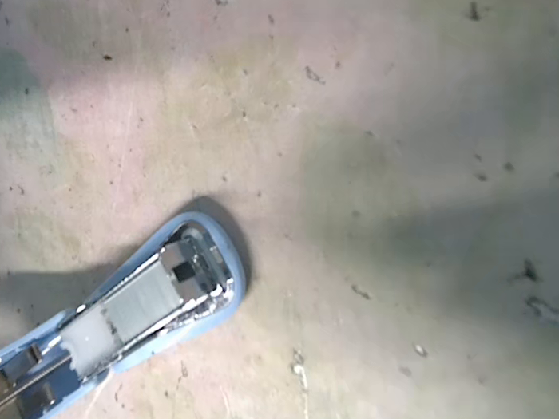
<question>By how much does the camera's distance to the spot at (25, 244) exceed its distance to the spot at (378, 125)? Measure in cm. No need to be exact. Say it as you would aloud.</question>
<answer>six centimetres</answer>
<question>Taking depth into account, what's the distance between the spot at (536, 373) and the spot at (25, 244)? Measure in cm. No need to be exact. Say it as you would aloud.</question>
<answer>fifteen centimetres</answer>
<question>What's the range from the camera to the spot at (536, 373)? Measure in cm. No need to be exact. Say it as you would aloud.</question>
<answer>twelve centimetres</answer>
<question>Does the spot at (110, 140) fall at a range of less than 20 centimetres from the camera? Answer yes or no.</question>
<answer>yes</answer>
